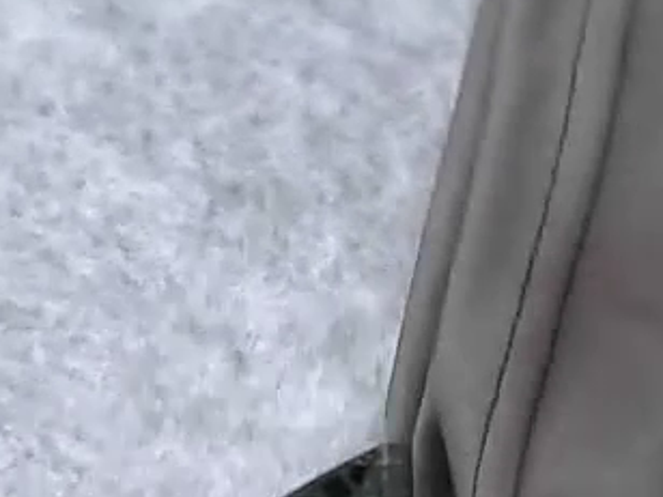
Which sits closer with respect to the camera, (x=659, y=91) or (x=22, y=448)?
(x=659, y=91)

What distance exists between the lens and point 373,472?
11.5cm

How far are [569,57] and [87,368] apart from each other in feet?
0.321

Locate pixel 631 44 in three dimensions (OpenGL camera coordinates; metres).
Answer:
(0.043, 0.030, -0.139)

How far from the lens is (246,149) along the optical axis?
0.508ft

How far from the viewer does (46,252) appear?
167 millimetres

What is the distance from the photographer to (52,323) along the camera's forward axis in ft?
0.567

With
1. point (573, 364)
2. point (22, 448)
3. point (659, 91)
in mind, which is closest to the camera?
point (659, 91)

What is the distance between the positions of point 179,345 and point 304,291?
2.5 centimetres

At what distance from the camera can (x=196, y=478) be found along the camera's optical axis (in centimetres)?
18.5

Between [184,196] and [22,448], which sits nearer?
[184,196]

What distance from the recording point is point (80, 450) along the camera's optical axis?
0.185 meters

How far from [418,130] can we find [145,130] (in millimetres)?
42

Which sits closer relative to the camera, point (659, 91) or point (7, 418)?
point (659, 91)

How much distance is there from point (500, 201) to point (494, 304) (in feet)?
0.059

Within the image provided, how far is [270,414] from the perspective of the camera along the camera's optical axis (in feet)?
0.581

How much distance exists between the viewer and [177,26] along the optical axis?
148mm

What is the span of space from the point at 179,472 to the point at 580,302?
8.1 cm

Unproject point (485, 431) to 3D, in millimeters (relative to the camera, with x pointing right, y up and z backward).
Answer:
(26, -32, -166)

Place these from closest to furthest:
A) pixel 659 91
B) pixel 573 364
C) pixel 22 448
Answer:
pixel 659 91
pixel 573 364
pixel 22 448

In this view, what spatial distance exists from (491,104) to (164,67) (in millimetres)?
49

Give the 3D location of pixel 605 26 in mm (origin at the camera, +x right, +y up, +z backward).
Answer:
(39, 32, -137)

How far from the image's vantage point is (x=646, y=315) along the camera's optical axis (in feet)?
0.517
